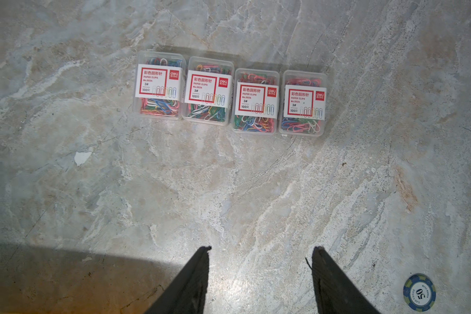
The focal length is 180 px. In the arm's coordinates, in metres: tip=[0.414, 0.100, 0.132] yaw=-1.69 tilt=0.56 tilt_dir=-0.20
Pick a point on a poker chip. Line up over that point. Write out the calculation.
Poker chip: at (419, 291)
Where the gripper would land: (252, 210)
Gap right in the picture ≈ 0.209 m
Gap up in the picture ≈ -0.092 m
Picture right, in the arm's axes = (cos(yaw), sin(yaw)) = (cos(-1.69), sin(-1.69)) = (-0.119, -0.993)
Picture up, in the arm's axes = (-sin(yaw), cos(yaw)) = (0.993, -0.119)
Move = gap right × picture right + gap up × picture up = 0.209 × (-0.119, -0.993) + (-0.092) × (0.993, -0.119) = (-0.116, -0.197) m
Target = tip + move = (0.414, 0.100) + (-0.116, -0.197) = (0.298, -0.097) m
Distance to move = √((-0.116)² + (-0.197)²) = 0.229 m
Lined up already (within 0.02 m)? 0.229 ≥ 0.02, so no
